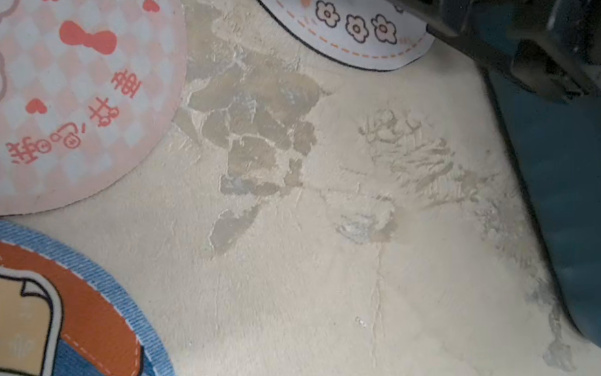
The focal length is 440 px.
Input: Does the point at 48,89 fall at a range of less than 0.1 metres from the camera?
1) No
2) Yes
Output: 1)
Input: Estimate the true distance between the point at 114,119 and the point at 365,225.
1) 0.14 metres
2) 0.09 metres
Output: 1)
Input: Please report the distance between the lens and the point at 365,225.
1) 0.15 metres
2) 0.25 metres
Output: 2)
